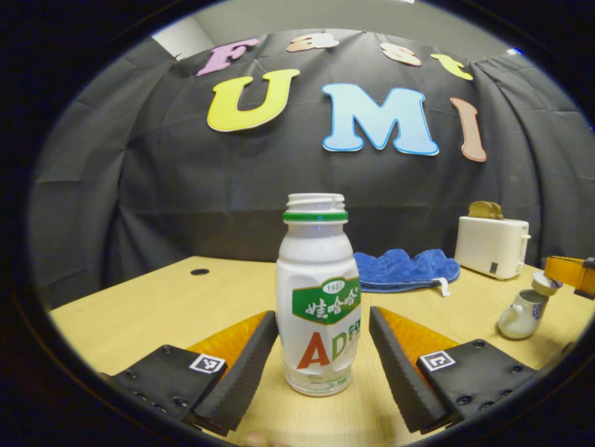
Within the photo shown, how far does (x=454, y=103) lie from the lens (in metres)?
0.461

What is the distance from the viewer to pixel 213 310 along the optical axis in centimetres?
31.0

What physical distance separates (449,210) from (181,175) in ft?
3.075

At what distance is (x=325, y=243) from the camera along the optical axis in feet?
0.347

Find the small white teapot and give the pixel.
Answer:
(518,315)

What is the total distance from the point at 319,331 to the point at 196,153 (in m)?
0.722

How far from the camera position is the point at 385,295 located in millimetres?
352

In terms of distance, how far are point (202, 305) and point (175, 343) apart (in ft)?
0.435

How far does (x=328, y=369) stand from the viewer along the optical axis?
104mm

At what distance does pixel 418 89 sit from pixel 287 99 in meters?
0.506

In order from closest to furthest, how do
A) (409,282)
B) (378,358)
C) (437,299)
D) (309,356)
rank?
1. (309,356)
2. (378,358)
3. (437,299)
4. (409,282)

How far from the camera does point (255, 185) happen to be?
592mm

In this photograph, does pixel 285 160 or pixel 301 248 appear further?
pixel 285 160

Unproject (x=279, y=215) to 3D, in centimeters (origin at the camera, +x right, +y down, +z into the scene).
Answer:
(-5.3, -2.8, 59.1)

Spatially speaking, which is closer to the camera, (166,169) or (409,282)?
(409,282)

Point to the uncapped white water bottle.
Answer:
(318, 310)

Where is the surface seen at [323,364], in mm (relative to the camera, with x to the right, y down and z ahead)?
(14, 110, 103)

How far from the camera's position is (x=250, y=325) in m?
0.121

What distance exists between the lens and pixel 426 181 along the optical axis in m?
0.513
